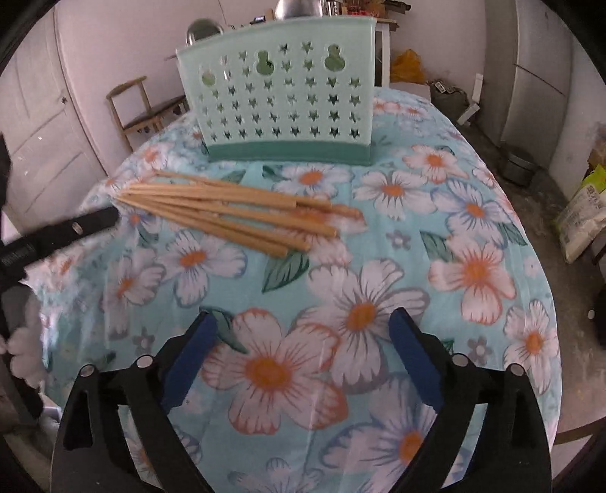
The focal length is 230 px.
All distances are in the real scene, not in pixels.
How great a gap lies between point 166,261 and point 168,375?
0.339 ft

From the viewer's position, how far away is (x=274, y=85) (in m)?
0.166

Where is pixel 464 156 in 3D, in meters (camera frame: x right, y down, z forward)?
(0.188, -0.108, 0.202)

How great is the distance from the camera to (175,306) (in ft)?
0.411

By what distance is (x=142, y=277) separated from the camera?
0.139 m

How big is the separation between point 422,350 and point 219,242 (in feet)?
0.455

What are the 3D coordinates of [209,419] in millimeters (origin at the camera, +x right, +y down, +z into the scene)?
(-43, 81, 84)

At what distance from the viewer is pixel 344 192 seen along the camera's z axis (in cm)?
17.8

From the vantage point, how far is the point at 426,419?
0.244 feet

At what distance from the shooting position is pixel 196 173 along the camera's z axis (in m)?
0.219

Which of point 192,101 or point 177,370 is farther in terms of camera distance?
point 192,101

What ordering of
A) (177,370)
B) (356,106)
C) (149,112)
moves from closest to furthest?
(177,370) < (356,106) < (149,112)

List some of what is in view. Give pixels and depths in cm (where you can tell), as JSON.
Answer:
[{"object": "light blue cloth", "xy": [379, 235], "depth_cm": 14.6}, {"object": "mint green utensil holder", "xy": [284, 102], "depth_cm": 17.8}, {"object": "desk", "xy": [492, 341]}]

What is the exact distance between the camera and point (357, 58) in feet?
0.429

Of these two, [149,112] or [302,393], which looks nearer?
[302,393]

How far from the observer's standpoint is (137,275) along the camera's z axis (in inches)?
5.54

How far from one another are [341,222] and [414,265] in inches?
2.25

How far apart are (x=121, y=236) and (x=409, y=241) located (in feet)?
0.795
